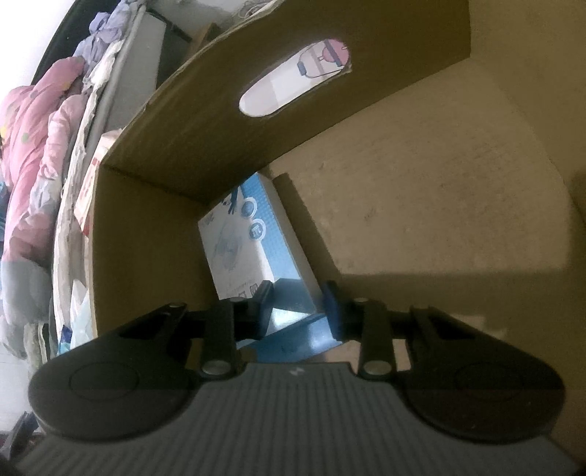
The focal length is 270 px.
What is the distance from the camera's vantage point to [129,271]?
0.14 m

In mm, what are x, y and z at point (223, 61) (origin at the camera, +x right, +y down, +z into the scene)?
(-42, -90, 128)

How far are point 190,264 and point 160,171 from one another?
0.07m

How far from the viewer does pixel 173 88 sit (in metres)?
0.13

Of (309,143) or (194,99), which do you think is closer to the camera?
(194,99)

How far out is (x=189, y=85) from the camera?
5.27 inches

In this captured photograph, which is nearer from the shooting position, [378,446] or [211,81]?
[378,446]

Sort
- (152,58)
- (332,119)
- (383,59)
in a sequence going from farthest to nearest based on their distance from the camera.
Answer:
(152,58)
(332,119)
(383,59)

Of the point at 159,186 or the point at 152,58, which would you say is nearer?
the point at 159,186

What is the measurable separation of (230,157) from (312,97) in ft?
0.24

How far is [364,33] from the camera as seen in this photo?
130 mm

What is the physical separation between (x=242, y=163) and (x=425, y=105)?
141 millimetres

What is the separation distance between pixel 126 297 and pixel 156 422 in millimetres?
121

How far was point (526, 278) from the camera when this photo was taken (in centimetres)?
11.4

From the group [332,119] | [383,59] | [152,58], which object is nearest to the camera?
[383,59]

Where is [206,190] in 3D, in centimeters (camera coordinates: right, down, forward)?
(-7.6, -2.8, 21.5)

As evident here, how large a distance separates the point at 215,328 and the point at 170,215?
5.61 inches

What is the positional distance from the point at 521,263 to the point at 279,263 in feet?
0.46

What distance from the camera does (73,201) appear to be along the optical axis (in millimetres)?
440

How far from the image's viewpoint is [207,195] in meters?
0.22

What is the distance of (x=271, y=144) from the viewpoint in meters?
0.19

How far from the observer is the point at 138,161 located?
0.17 meters

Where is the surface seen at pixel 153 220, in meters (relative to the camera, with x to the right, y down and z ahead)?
(-0.104, -0.003, 0.176)
